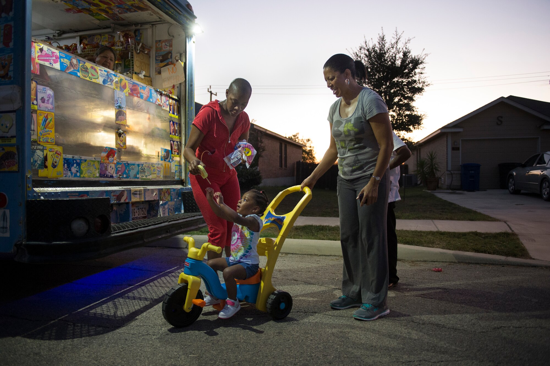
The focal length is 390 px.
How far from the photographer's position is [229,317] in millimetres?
2957

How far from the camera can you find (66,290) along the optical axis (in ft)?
12.6

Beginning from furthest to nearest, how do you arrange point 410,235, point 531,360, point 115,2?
point 410,235
point 115,2
point 531,360

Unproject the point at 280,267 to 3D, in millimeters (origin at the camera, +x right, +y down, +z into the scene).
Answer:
(71, 1066, 4914)

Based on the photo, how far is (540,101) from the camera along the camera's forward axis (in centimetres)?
2408

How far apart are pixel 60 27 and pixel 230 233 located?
4.53 m

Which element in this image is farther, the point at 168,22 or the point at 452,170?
the point at 452,170

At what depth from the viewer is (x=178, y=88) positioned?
5.46m

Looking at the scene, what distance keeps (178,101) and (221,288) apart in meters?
3.30

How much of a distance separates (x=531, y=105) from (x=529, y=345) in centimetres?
2486

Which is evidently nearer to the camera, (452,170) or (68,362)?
(68,362)

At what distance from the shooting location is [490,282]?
4145 millimetres

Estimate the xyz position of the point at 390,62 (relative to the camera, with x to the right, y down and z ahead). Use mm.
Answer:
(6256, -6486, 20938)

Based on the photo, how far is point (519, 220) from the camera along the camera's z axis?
7805 millimetres

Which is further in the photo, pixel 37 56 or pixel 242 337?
pixel 37 56

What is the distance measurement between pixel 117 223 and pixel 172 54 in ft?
8.55

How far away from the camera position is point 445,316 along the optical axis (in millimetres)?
3117

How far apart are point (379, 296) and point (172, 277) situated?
93.7 inches

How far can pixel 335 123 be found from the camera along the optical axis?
3.29 metres

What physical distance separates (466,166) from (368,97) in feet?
58.9

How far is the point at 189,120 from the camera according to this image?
5.50 metres

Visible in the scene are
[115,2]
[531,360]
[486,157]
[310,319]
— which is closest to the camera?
[531,360]

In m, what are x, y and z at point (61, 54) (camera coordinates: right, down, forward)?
(-1.97, -1.18, 3.57)
